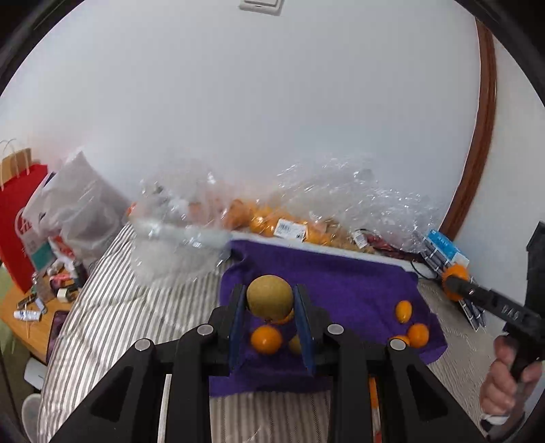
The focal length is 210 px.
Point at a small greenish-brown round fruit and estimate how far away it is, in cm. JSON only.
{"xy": [269, 295], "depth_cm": 10.9}
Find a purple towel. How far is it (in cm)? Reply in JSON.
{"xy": [360, 294], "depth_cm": 32.4}
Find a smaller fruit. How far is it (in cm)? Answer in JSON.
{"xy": [419, 333], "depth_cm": 23.0}
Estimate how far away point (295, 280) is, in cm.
32.1
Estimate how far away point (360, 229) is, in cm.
44.5
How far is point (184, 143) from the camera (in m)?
0.389
